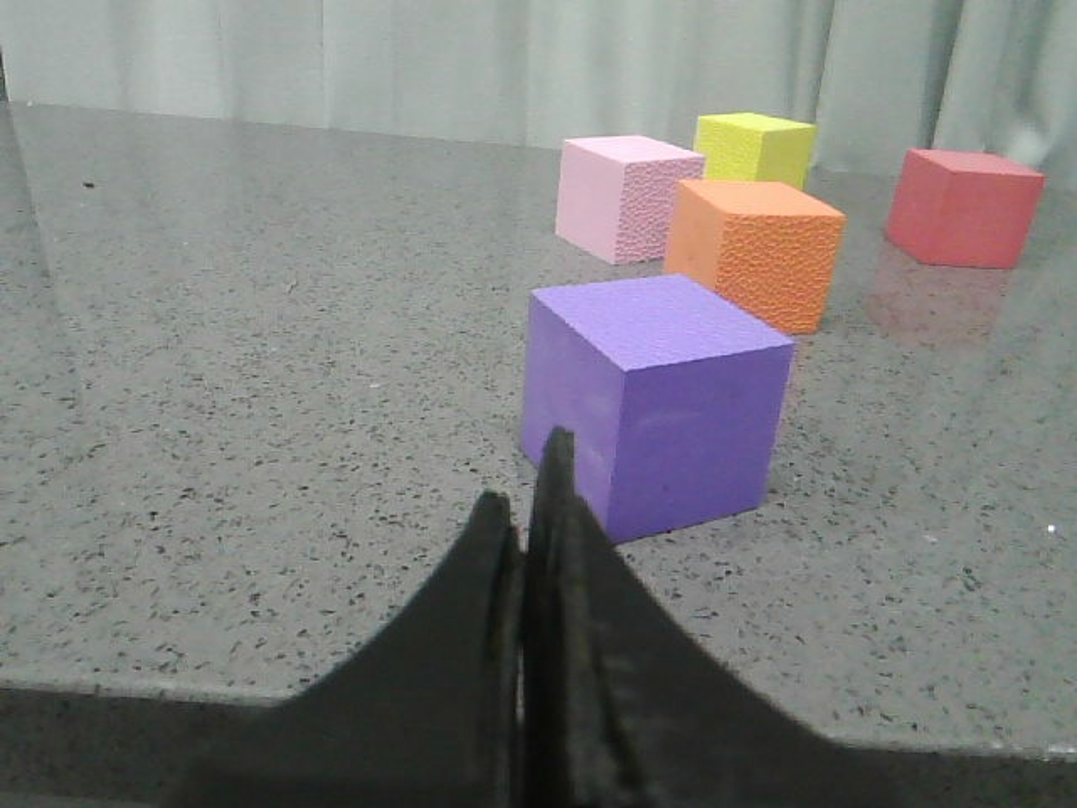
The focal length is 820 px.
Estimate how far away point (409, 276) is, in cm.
43.0
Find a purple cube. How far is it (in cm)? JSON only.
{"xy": [657, 399], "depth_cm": 22.6}
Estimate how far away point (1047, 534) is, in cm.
26.5
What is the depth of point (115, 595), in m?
0.210
